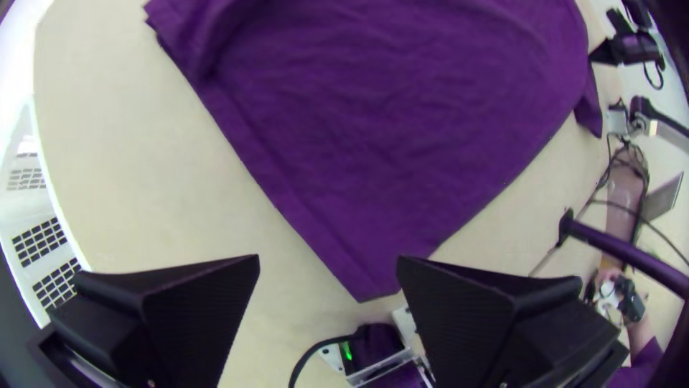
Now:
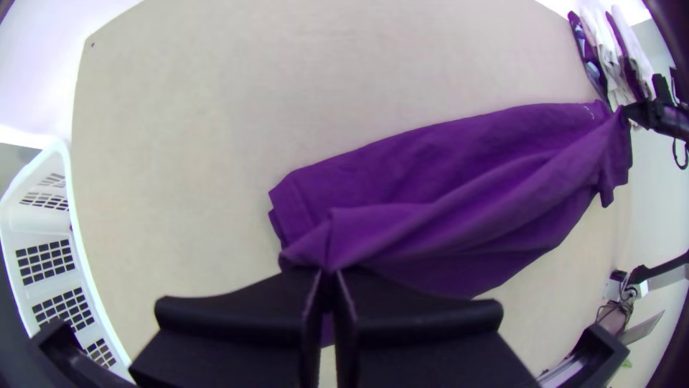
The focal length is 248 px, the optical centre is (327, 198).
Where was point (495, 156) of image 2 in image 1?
out of view
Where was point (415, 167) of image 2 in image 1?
out of view
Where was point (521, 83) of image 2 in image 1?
out of view
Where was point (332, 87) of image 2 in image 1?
out of view
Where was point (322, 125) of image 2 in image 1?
out of view
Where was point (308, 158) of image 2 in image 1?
out of view
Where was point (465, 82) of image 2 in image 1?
out of view
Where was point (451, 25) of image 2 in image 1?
out of view
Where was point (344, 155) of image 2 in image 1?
out of view
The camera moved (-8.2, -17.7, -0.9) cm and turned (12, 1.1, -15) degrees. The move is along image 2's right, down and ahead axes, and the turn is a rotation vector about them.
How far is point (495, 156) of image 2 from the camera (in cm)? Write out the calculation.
Match in image 1: out of view, so can't triangulate
Estimated depth ~ 18.5 cm
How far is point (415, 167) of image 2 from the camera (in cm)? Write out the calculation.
Match in image 1: out of view, so can't triangulate
Estimated depth ~ 18.3 cm
